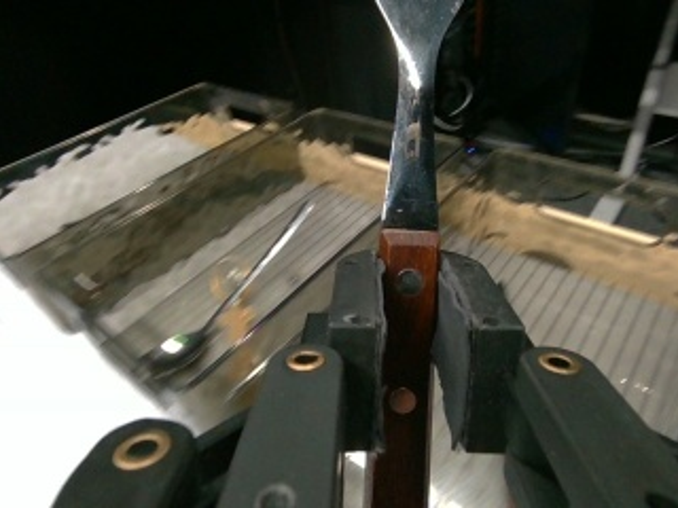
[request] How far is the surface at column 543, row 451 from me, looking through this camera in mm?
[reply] 62
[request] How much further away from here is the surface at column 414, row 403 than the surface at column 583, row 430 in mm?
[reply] 38
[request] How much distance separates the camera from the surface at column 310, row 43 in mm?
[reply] 1412
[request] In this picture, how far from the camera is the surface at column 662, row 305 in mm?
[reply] 292
